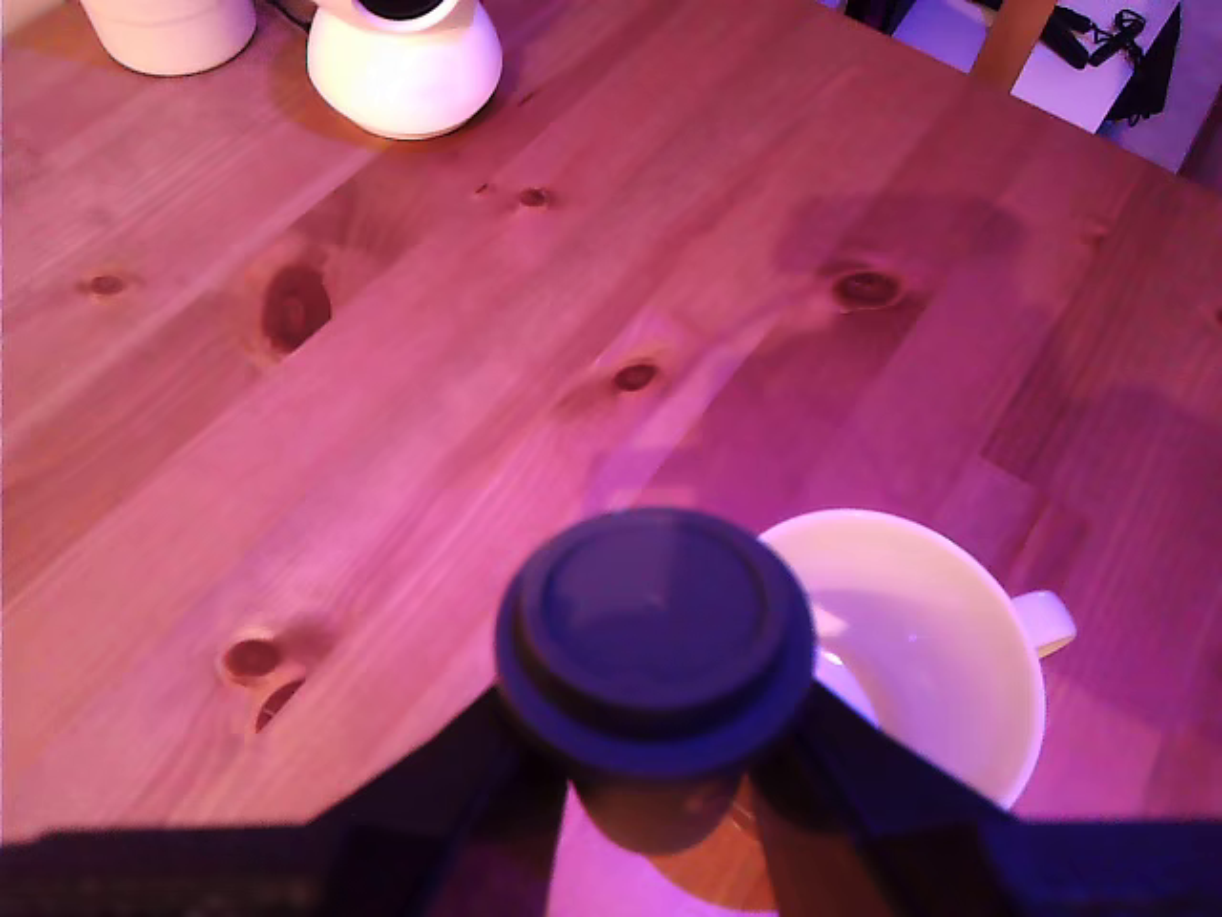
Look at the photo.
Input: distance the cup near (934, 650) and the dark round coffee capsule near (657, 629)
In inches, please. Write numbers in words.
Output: Seven inches.
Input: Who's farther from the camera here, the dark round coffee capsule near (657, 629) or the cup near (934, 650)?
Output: The cup.
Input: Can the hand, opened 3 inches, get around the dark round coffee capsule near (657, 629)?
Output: Yes.
